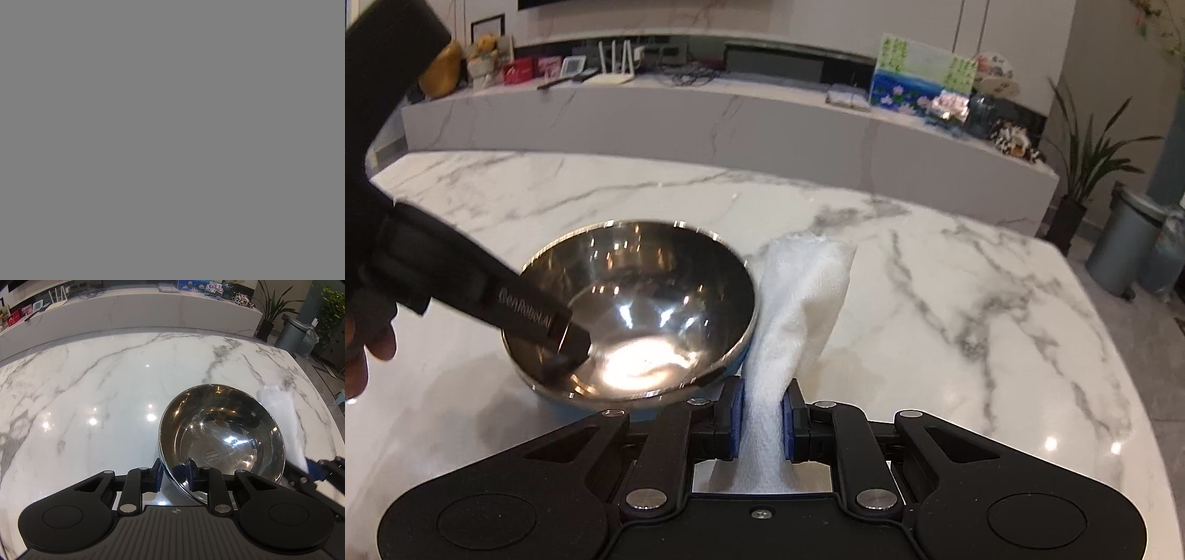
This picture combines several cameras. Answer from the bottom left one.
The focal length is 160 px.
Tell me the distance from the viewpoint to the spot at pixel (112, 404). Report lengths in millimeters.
225 millimeters
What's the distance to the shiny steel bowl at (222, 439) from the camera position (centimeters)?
17.3 centimeters
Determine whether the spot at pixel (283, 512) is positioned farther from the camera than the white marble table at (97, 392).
No
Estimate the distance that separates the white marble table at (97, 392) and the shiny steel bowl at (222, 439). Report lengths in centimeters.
19.9 centimeters
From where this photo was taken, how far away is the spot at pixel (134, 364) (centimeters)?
27.6 centimeters
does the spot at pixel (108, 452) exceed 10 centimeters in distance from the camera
Yes
